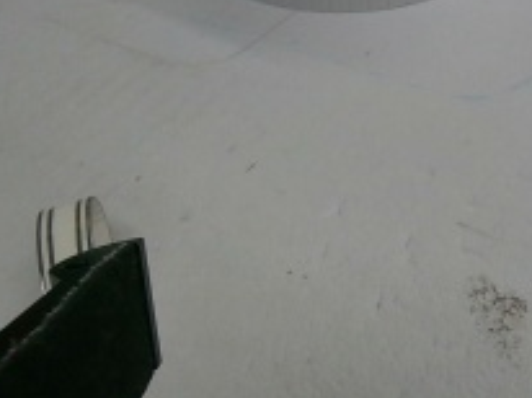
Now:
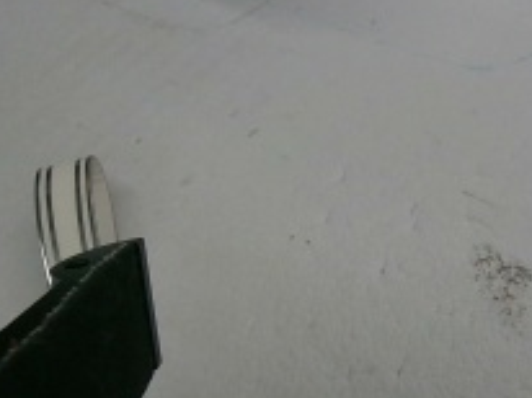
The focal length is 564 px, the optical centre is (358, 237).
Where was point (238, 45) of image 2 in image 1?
[236, 80]
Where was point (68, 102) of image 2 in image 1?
[70, 140]
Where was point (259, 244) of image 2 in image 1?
[257, 280]
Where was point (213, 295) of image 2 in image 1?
[212, 333]
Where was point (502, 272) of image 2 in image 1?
[497, 304]
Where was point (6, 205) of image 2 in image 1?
[9, 245]
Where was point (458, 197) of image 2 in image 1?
[453, 228]
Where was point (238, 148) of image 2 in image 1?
[236, 183]
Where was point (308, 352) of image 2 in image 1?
[306, 389]
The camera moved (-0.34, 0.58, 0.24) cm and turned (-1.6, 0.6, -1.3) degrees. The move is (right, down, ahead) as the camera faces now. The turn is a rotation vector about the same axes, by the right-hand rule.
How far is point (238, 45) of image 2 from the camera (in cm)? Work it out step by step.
In image 1: (236, 80)
Lens distortion: small
With the camera's turn undone = (236, 80) rotated by (1.6, -0.6, 1.3) degrees = (233, 60)
Shift in y = 60 − 45 = 15 px
Pixels from centre = 60 − 237 = -177 px
Depth = (focal length × move down − pixels from centre × move ahead) ÷ shift = (564 × 0.58 − (-177) × 0.24) ÷ 15 = (327.12 − (-42.48)) ÷ 15 = 369.6 ÷ 15 = 24.6 cm
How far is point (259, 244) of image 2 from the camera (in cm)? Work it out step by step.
In image 1: (257, 280)
Lens distortion: small
With the camera's turn undone = (257, 280) rotated by (1.6, -0.6, 1.3) degrees = (250, 262)
Shift in y = 262 − 244 = 18 px
Pixels from centre = 262 − 237 = 25 px
Depth = (focal length × move down − pixels from centre × move ahead) ÷ shift = (564 × 0.58 − 25 × 0.24) ÷ 18 = (327.12 − 6) ÷ 18 = 321.12 ÷ 18 = 17.8 cm
